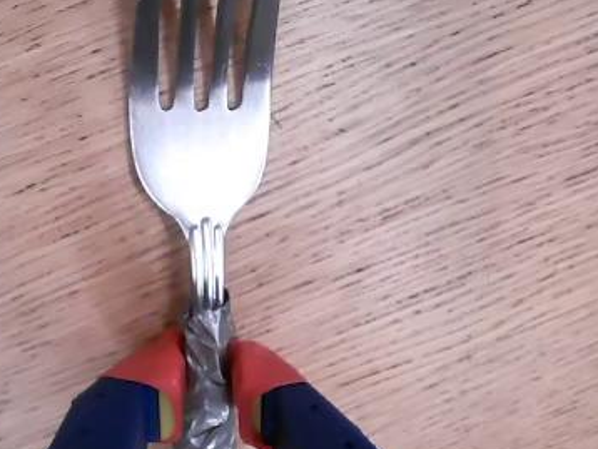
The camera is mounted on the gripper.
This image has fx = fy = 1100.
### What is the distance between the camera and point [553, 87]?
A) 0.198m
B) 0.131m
A

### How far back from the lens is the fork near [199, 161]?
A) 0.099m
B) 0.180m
B

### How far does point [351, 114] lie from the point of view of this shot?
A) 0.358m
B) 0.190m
B

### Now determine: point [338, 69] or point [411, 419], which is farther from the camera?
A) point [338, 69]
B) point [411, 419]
B

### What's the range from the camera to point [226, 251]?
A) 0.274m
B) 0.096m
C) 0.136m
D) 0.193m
D

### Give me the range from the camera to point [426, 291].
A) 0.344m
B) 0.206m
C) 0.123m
B

